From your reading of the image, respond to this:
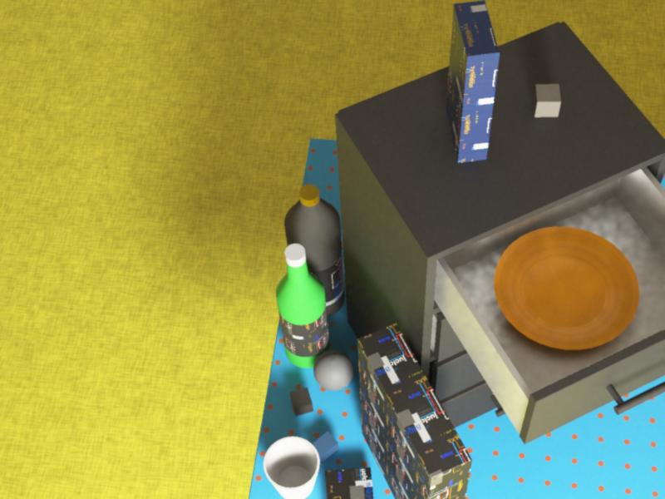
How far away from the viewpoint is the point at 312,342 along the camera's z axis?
5.760 feet

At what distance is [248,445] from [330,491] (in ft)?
2.498

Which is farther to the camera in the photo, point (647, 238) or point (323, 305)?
point (323, 305)

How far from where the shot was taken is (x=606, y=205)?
147.4cm

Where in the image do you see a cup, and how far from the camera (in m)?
[292,466], 1.730 m

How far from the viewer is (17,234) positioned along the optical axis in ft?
9.033

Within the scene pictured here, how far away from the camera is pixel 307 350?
69.88 inches

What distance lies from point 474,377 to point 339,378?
247 mm

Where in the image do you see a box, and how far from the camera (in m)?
[408, 422], 1.419 m

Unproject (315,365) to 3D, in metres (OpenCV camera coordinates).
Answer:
(-0.028, 0.189, 1.775)

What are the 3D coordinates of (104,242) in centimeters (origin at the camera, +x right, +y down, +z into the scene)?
(-57.2, -1.8, 272.9)

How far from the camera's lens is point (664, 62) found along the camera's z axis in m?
2.974

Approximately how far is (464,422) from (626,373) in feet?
1.692

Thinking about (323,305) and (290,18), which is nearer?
(323,305)

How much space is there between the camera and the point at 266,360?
2530 mm

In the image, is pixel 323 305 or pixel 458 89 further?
pixel 323 305

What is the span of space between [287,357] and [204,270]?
0.874 meters

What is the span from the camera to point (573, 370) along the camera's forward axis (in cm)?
134.3

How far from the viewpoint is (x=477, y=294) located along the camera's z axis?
1.407 meters
